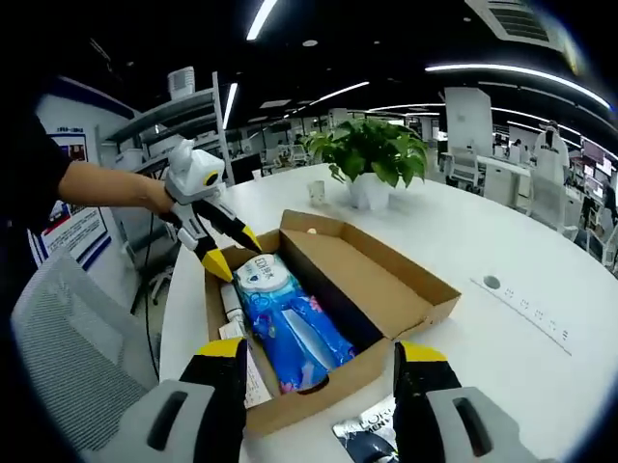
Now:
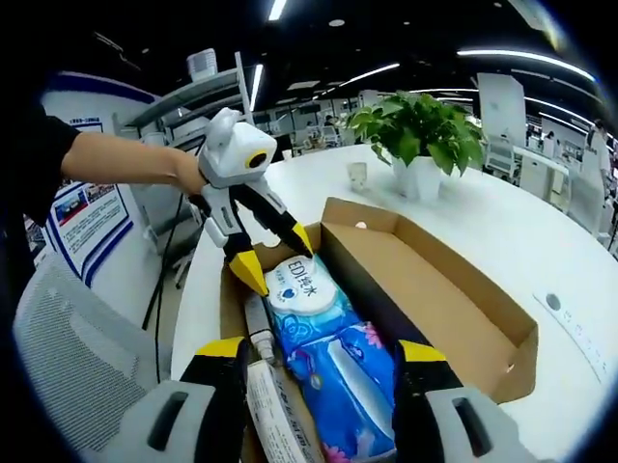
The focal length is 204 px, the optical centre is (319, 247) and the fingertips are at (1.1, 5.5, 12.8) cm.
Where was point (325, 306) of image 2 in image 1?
[280, 284]
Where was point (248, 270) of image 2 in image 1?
[217, 264]
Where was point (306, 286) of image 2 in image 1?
[267, 273]
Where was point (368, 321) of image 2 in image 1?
[312, 295]
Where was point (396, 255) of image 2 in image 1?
[341, 252]
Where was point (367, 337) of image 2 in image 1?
[310, 304]
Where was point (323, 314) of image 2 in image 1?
[279, 290]
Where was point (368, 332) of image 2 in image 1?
[311, 301]
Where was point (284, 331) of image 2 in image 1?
[251, 303]
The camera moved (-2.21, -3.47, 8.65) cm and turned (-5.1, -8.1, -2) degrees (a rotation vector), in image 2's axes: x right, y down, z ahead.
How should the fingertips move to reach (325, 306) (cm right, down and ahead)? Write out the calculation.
Match in image 1: (280, 284)
Lens distortion: small
Corrected for the turn = (280, 284) rotated by (5.1, 8.1, 2) degrees = (309, 264)
Parallax in y = 264 - 306 = -42 px
Pixels from centre = 264 - 247 = 17 px
Depth = (focal length * move down - pixels from centre * move ahead) / parallax = (204 * (-3.47) - 17 * 8.65) / (-42) = (-707.88 - 147.05) / (-42) = -854.93 / (-42) = 20.4 cm
Right of the camera = (x - centre x) * depth / focal length = (325 - 319) * 20.4 / 204 = 0.6 cm
Down from the camera = (y - centre y) * depth / focal length = (306 - 247) * 20.4 / 204 = 5.9 cm
From the fingertips = (right, down, depth) - fingertips = (0.6, 5.9, 20.4) - (1.1, 5.5, 12.8) = (-0.5, 0.4, 7.6) cm
Between the fingers? no
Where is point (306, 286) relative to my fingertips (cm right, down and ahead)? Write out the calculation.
Match in image 1: (267, 273)
Lens distortion: small
Corrected for the turn = (267, 273) rotated by (5.1, 8.1, 2) degrees = (297, 253)
Parallax in y = 253 - 286 = -33 px
Pixels from centre = 253 - 247 = 6 px
Depth = (focal length * move down - pixels from centre * move ahead) / parallax = (204 * (-3.47) - 6 * 8.65) / (-33) = (-707.88 - 51.9) / (-33) = -759.78 / (-33) = 23.0 cm
Right of the camera = (x - centre x) * depth / focal length = (306 - 319) * 23.0 / 204 = -1.5 cm
Down from the camera = (y - centre y) * depth / focal length = (286 - 247) * 23.0 / 204 = 4.4 cm
From the fingertips = (right, down, depth) - fingertips = (-1.5, 4.4, 23.0) - (1.1, 5.5, 12.8) = (-2.6, -1.1, 10.2) cm
Between the fingers? no
